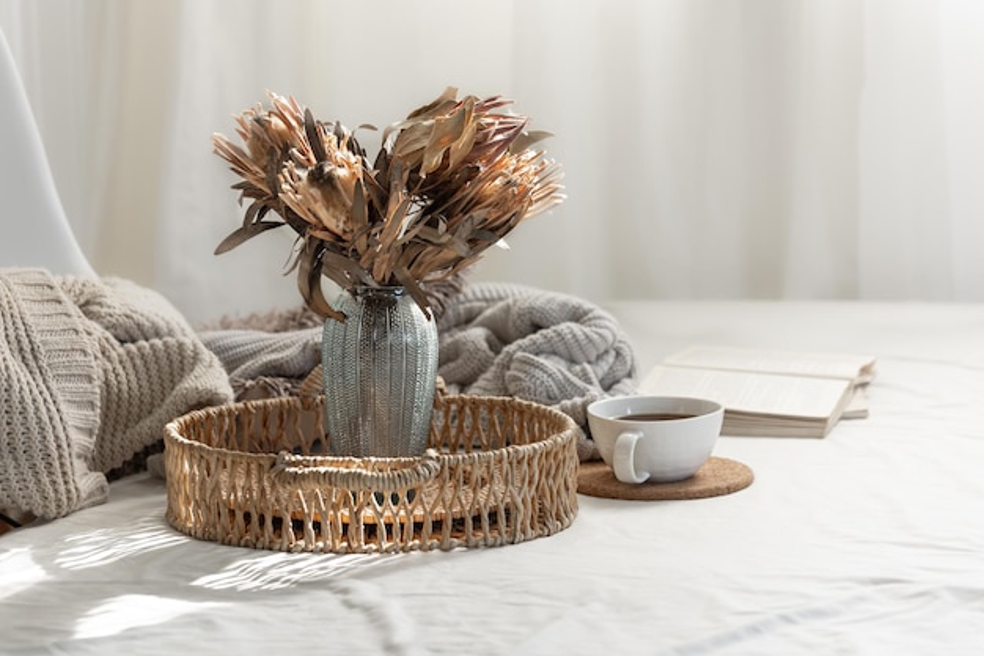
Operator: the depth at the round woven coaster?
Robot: 1.83 m
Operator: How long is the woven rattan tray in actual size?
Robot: 0.35 m
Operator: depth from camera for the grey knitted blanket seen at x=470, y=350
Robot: 2.11 m
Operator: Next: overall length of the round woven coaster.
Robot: 0.17 m
